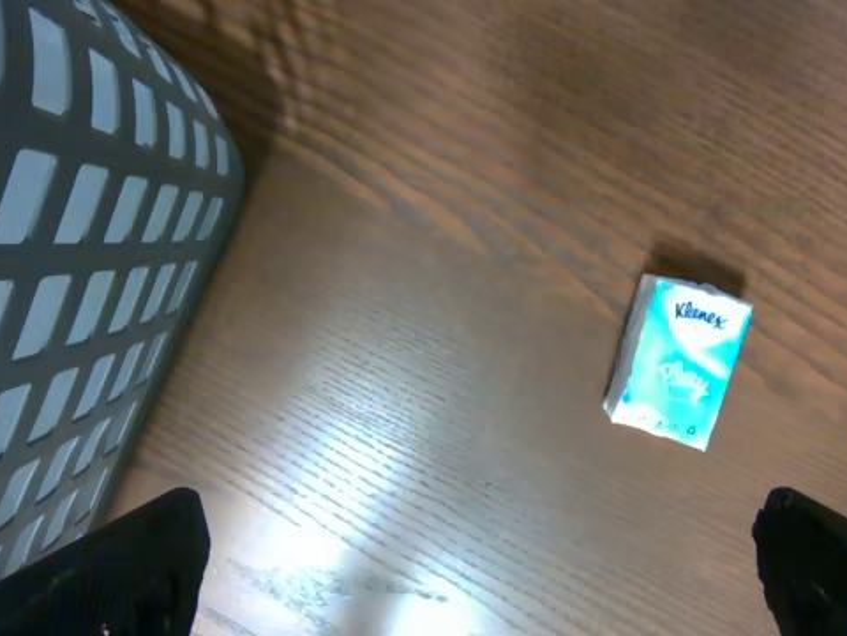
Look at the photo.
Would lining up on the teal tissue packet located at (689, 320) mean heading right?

Yes.

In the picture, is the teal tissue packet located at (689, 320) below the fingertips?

No.

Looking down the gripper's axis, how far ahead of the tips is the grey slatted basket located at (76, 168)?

About 8.4cm, forward only.

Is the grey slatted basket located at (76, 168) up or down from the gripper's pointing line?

Shift up.

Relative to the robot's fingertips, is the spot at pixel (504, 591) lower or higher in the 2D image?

In the 2D image, the spot at pixel (504, 591) appears lower than the robot's fingertips.

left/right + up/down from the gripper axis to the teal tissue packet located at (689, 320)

It's 10.2cm right and 4.9cm down in the gripper's frame.

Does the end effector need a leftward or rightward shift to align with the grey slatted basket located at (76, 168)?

Left for the grey slatted basket located at (76, 168).

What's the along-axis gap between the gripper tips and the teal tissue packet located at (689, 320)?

Around 17.5cm forward.

